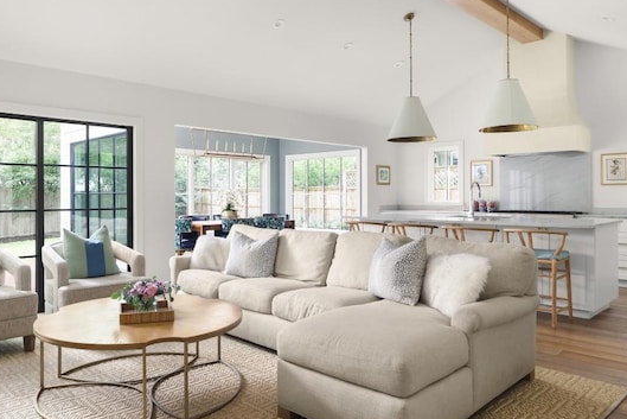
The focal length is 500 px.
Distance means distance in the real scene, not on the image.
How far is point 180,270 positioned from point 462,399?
2.95 meters

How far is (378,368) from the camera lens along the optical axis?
219 centimetres

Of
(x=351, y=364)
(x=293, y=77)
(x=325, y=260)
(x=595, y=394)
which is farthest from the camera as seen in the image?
(x=293, y=77)

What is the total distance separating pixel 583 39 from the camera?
6.91 meters

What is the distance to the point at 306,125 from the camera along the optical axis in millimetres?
7626

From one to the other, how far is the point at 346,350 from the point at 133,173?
3931 mm

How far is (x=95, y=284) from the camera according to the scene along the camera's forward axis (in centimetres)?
412

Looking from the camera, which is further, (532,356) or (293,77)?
(293,77)

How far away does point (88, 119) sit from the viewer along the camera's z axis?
5.06 meters

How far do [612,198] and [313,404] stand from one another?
6.16m

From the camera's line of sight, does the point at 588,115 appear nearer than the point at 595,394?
No

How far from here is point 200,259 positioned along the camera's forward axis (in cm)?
466

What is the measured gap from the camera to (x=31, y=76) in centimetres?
466

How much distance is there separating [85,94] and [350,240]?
3.19 m

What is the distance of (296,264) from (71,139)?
2772 mm

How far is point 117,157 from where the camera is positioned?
539 cm

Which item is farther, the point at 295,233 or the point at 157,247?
the point at 157,247

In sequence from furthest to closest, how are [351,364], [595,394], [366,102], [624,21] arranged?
[366,102], [624,21], [595,394], [351,364]

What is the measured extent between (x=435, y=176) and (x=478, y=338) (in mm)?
6609

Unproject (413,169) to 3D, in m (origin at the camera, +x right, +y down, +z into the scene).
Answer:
(1.80, -0.73, 9.25)

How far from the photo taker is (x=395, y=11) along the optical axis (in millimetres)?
5619

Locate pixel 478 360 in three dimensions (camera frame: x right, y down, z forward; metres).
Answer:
(0.84, 0.77, 2.63)

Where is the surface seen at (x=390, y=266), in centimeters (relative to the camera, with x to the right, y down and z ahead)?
(49, 36, 322)
